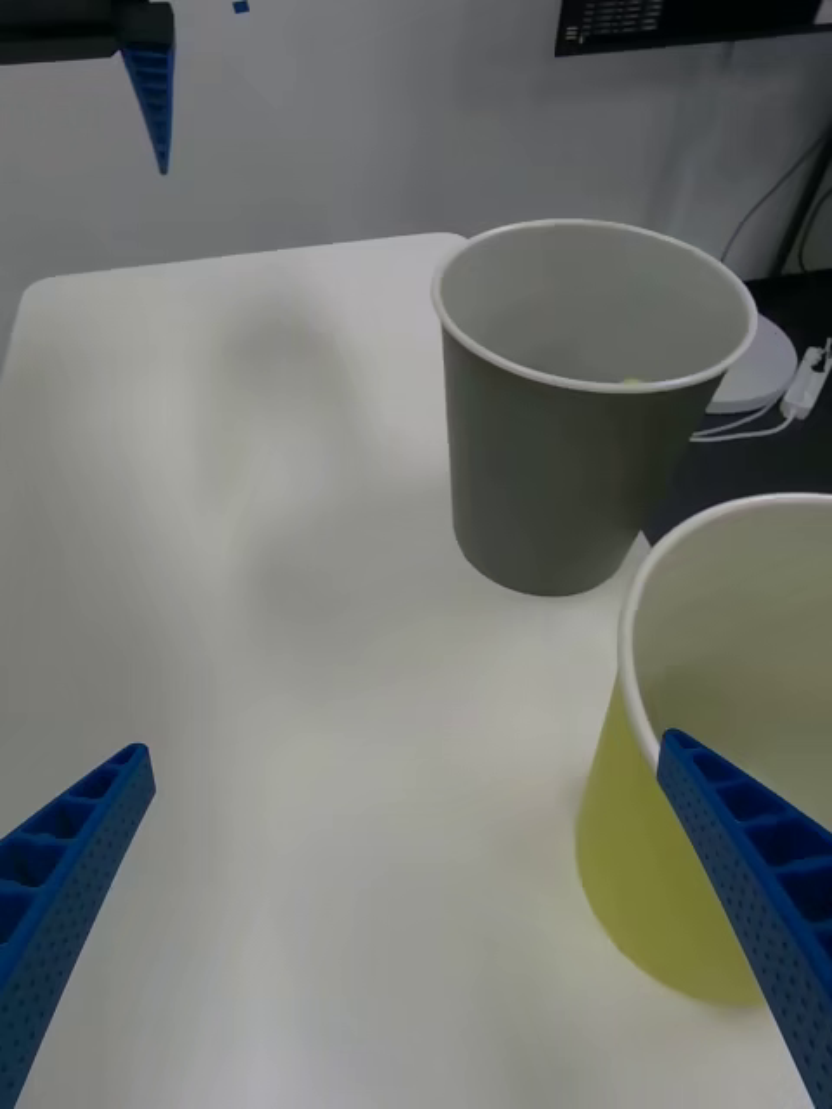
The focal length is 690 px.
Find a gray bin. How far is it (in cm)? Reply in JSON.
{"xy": [564, 451], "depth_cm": 42.0}
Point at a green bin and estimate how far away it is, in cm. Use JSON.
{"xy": [683, 867], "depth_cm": 26.4}
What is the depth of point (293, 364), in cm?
77.4
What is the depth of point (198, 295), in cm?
86.9
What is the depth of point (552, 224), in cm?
49.9
